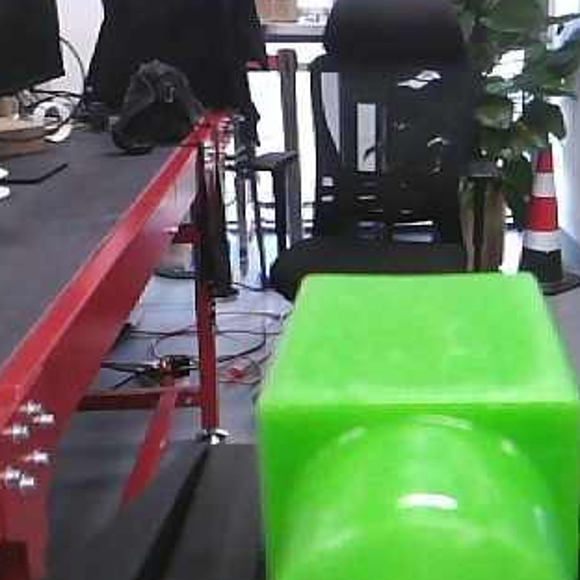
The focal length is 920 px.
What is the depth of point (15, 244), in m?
1.271
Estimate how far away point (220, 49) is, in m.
2.330
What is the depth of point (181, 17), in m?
2.275
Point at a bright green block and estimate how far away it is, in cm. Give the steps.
Location: (421, 443)
Edge pixels: (264, 500), (579, 500)
Size in the image = 579 - 264 = 315 px
Real size ≈ 3.0 cm
Depth = focal length × real size / size in the image = 920 × 3.0 / 315 = 8.8 cm
